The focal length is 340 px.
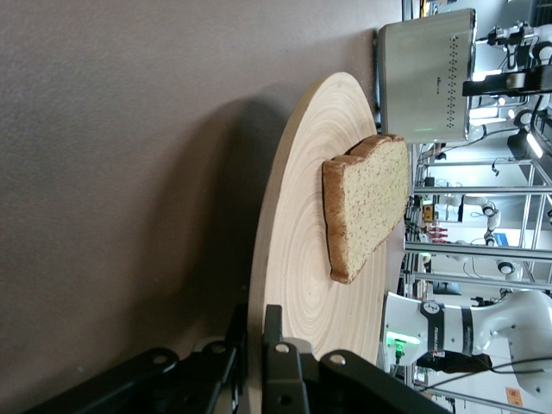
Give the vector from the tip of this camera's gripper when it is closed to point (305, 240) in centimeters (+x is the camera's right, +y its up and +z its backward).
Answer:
(2.9, 4.2, -6.7)

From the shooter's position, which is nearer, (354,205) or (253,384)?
(253,384)

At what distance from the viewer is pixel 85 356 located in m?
0.121

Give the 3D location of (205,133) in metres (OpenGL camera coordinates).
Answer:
(-0.040, 0.043, -0.183)

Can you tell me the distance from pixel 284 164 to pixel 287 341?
0.076m

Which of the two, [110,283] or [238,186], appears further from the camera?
[238,186]

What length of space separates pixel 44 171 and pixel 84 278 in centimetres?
4.0

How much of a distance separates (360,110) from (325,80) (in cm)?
9.6

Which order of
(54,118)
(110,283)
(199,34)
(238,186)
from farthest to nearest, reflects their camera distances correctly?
(238,186) > (199,34) > (110,283) > (54,118)

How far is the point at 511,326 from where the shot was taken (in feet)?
2.548

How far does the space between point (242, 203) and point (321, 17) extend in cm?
26.1

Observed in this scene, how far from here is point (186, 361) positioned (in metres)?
0.117

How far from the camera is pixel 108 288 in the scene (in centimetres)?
12.9

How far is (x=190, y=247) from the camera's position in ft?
0.571

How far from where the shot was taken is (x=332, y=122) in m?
0.243

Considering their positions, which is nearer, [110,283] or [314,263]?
[110,283]

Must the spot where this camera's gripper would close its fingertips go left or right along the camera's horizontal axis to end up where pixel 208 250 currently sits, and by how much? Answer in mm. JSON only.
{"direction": "left", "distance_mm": 29}

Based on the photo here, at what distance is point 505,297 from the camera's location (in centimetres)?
81.8

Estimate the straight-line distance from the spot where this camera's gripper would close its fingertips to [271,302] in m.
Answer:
0.020

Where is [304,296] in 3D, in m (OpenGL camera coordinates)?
(0.019, -0.062, -0.242)

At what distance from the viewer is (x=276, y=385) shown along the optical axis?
9.1cm

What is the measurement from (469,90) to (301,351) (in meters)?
0.627

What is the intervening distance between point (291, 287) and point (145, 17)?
0.168 m

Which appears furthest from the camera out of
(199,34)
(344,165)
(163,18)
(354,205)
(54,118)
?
(354,205)

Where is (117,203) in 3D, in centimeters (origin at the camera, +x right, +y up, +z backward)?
(-6.4, 0.3, -13.2)

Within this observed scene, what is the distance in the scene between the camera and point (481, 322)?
0.788 m

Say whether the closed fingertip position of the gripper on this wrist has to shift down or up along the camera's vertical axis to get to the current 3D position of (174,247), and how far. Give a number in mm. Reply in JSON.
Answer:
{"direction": "up", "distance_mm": 44}
